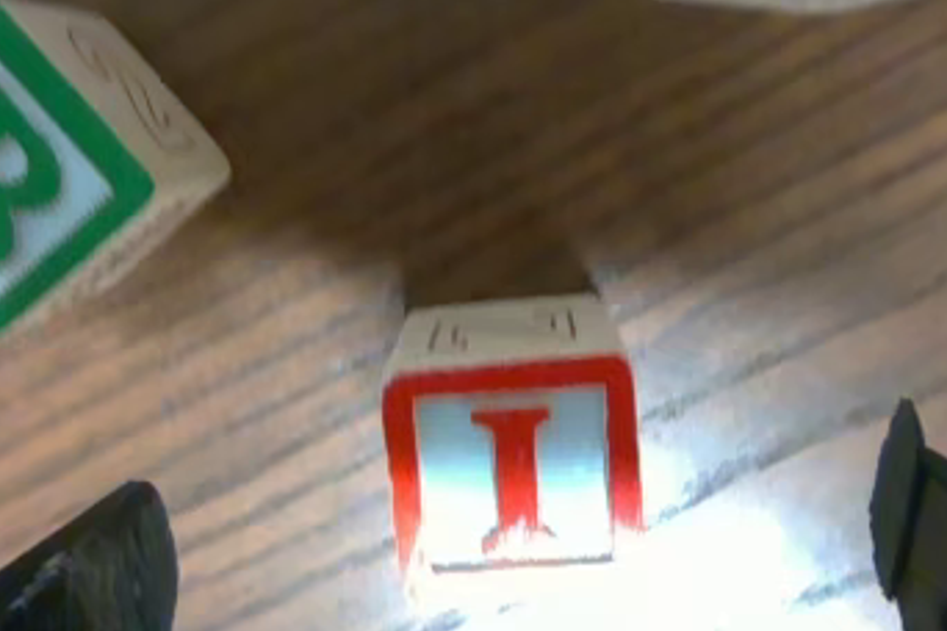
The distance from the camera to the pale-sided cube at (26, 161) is 4.0 inches.
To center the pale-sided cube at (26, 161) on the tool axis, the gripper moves 2.2 inches to the left and 1.4 inches up.
